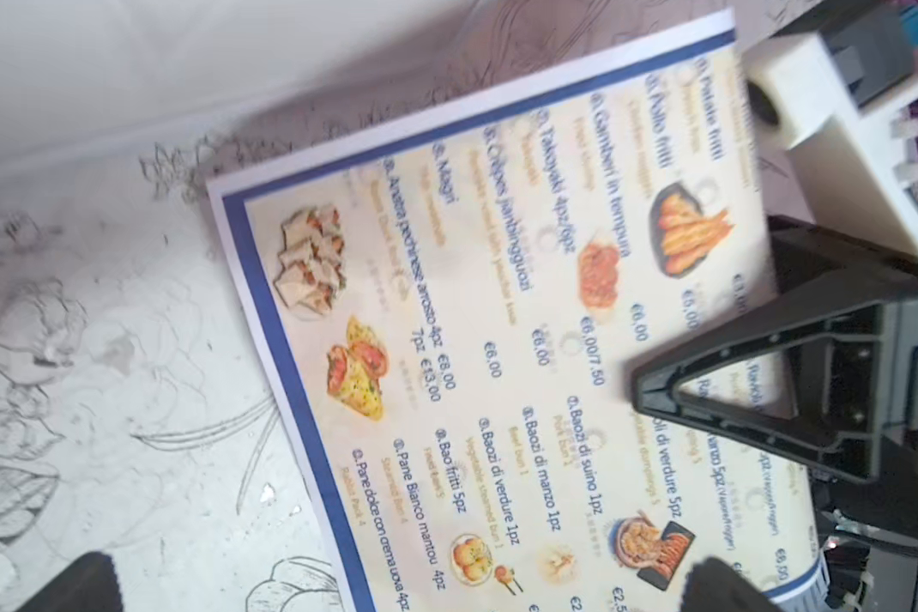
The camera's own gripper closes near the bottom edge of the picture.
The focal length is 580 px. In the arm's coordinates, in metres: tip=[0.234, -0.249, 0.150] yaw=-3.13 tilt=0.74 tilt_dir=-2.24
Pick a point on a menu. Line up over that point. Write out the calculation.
Menu: pixel (469, 256)
Where the gripper would land: (219, 437)
Gap right in the image ≈ 0.073 m
Gap up in the image ≈ 0.062 m
Image right, in the arm's axes = (cos(yaw), sin(yaw)) = (cos(-3.13), sin(-3.13)) = (-1.000, -0.012)
Image up, in the arm's axes = (-sin(yaw), cos(yaw)) = (0.012, -1.000)
Move = gap right × image right + gap up × image up = 0.073 × (-1.000, -0.012) + 0.062 × (0.012, -1.000) = (-0.072, -0.063) m
Target = tip + move = (0.234, -0.249) + (-0.072, -0.063) = (0.162, -0.312) m
Length of the move = √((-0.072)² + (-0.063)²) = 0.096 m
Lined up before the move (within 0.02 m)? 0.096 ≥ 0.02, so no
